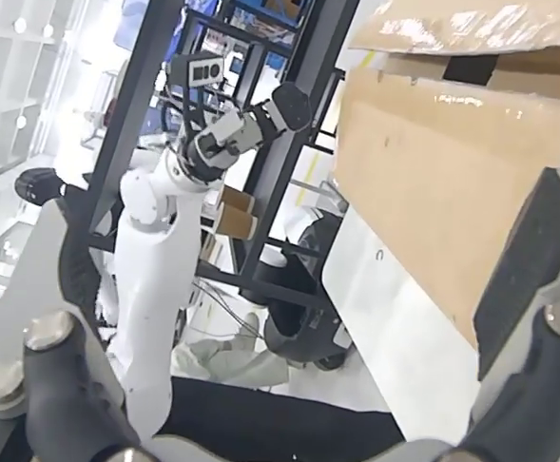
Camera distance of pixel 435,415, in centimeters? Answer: 48.8 cm.
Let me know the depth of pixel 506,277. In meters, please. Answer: 0.087 m.
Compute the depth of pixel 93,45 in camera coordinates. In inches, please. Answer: 202.5 in.
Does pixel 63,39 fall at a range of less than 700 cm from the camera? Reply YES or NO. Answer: YES.
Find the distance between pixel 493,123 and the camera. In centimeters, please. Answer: 19.8 cm.
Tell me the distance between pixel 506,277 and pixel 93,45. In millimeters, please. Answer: 5885 mm.
